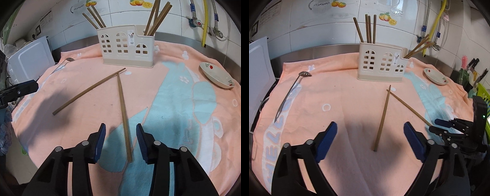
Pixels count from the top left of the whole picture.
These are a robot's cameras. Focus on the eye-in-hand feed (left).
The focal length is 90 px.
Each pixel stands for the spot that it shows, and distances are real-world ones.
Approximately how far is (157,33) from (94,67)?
12.06 inches

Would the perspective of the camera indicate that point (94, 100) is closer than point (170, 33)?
Yes

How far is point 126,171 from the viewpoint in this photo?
0.096 m

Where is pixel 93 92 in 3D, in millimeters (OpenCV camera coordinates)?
(-65, -25, 217)

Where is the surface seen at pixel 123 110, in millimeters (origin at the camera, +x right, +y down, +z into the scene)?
(5, 14, 167)

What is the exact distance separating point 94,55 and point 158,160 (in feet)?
1.568

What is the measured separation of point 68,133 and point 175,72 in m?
0.333

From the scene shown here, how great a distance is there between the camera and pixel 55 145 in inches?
4.96

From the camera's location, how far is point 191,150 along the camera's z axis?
9.5cm

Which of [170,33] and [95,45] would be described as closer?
[170,33]

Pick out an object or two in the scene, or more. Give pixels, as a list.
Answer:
- small white dish (217, 75)
- white appliance (30, 59)

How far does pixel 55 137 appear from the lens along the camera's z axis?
0.138 meters

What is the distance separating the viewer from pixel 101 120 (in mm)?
157

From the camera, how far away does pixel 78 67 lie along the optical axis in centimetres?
35.5

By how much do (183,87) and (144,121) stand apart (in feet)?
0.487

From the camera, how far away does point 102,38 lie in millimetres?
258

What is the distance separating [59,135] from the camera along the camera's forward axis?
14.1 cm
